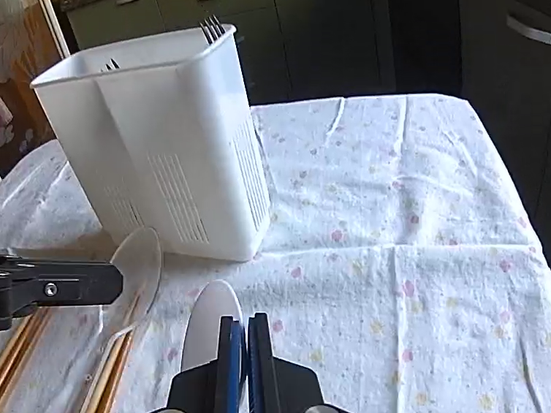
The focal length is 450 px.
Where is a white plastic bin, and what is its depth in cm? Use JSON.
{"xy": [151, 118], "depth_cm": 26.4}
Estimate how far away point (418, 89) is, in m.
1.37
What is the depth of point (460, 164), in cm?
35.9
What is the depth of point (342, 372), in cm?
24.2
